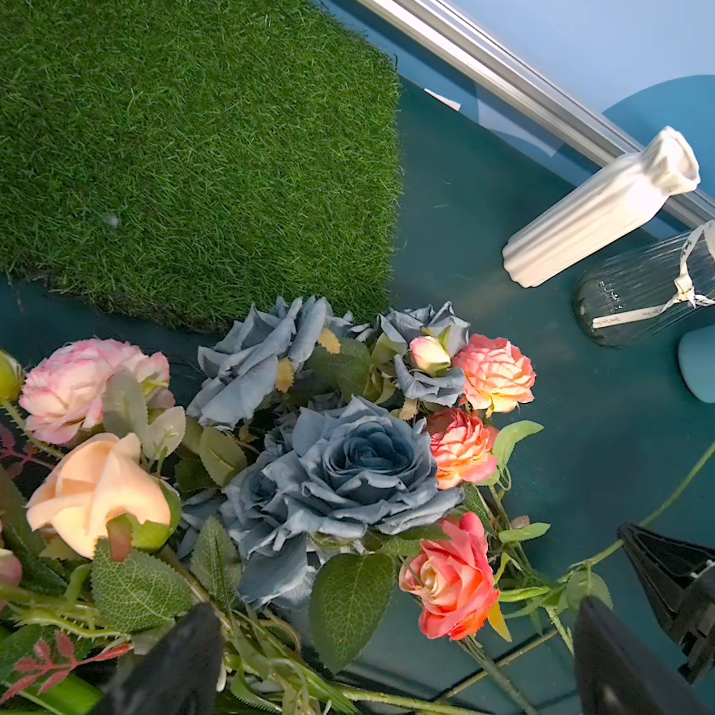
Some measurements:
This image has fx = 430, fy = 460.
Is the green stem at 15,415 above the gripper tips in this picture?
yes
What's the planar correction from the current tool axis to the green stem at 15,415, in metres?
left by 0.188 metres, down by 0.030 metres
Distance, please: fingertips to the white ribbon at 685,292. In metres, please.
0.436 metres
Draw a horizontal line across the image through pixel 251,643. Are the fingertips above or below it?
above
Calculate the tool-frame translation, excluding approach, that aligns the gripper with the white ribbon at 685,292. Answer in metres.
right by 0.277 metres, down by 0.043 metres
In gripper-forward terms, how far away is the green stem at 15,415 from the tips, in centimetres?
11.8 centimetres
